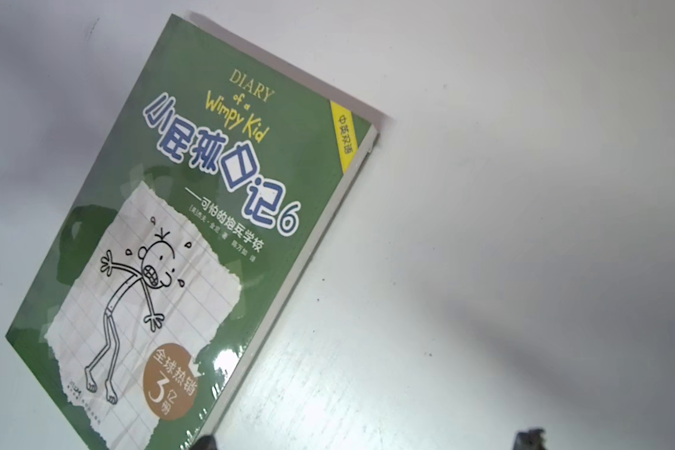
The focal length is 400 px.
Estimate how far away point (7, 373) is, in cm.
25.4
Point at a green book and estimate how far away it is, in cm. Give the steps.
Pixel: (229, 159)
Endpoints: (77, 432), (277, 71)
Size in the image = sqrt((277 - 77)^2 + (432 - 71)^2) = 413 px
Real size ≈ 21.4 cm
Depth = focal length * real size / size in the image = 400 * 21.4 / 413 = 20.7 cm
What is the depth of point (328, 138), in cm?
19.2
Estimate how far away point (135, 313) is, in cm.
22.0
